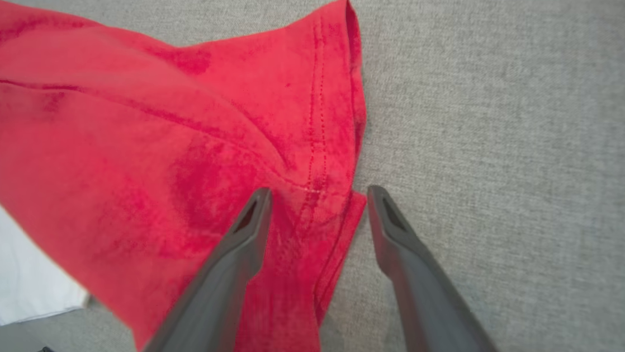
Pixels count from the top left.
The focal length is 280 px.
<question>Which object lies further away from the lens, point (27, 295) or point (418, 50)?</question>
<answer>That would be point (27, 295).</answer>
<question>Does point (328, 277) fall at a range of less than 0.053 m from the camera?</question>
<answer>No.</answer>
<question>From this vantage point, how far off is point (514, 154)? Report lengths in m.</question>
<answer>About 0.104 m from the camera.</answer>
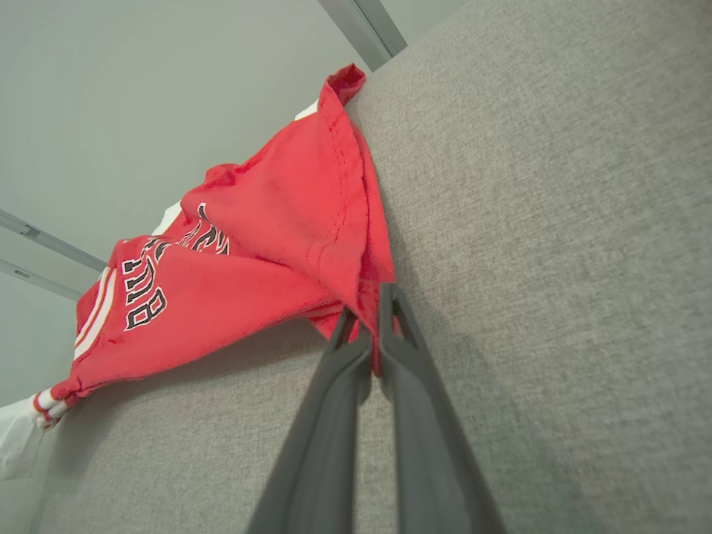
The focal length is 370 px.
<question>Which object lies further away from the lens, point (425, 224) or point (83, 224)?</question>
<answer>That would be point (83, 224).</answer>
<question>Does point (305, 354) fall at a range of less than 0.1 m from the camera?</question>
<answer>No.</answer>
<question>From this vantage point, how far off is point (428, 185)? Report lengths in m.</question>
<answer>About 0.159 m from the camera.</answer>
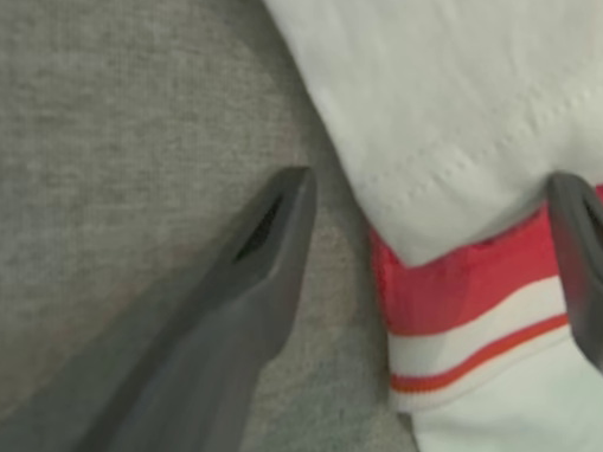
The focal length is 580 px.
<question>Does point (469, 21) fall at a range of less than 0.06 m from the camera?</question>
<answer>No.</answer>
<question>From this vantage point, how far off is point (395, 393)? Report lengths in m.</question>
<answer>About 0.108 m from the camera.</answer>
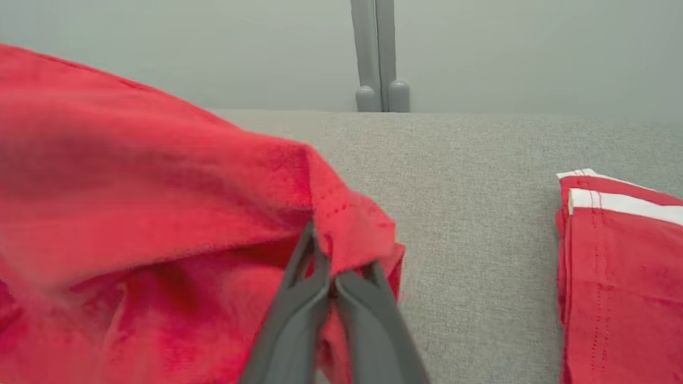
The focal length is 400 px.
<question>Does point (199, 66) fall at a range of less than 2 m from the camera?</question>
<answer>Yes.</answer>
<question>From this vantage point, how far off is point (545, 68)? Report lengths in m.</question>
<answer>About 0.634 m from the camera.</answer>
